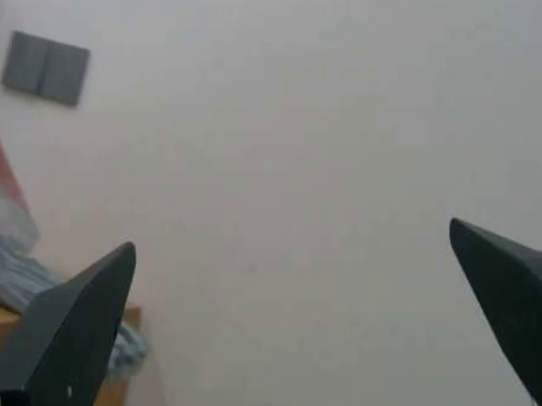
How far back from the lens is the point at (446, 62)?
68.2 centimeters

I want to know how far the point at (7, 196) is from the point at (251, 253).
37.0 centimeters

please estimate depth for the point at (48, 152)
75.2 centimeters

Checking: how far is the point at (251, 253) from my camera right now?
68.9 centimeters

